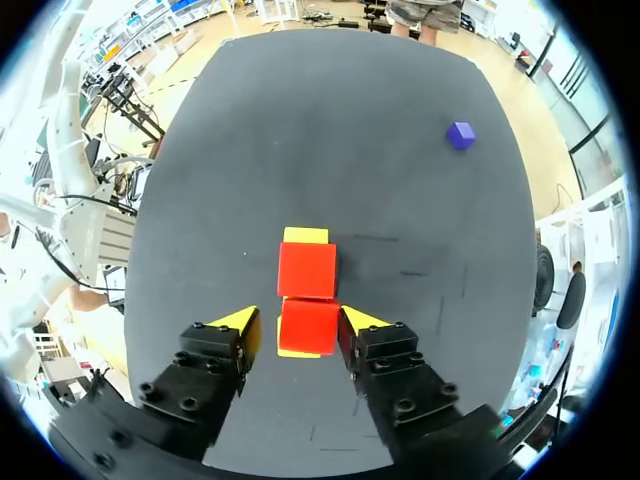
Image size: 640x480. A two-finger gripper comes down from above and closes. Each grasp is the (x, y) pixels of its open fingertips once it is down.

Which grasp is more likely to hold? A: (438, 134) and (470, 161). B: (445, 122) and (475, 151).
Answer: B

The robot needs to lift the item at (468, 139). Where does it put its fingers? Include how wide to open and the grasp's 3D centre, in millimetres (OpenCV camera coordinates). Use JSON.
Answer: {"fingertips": [[444, 124], [475, 150]], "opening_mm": 61, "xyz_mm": [229, -144, 230]}

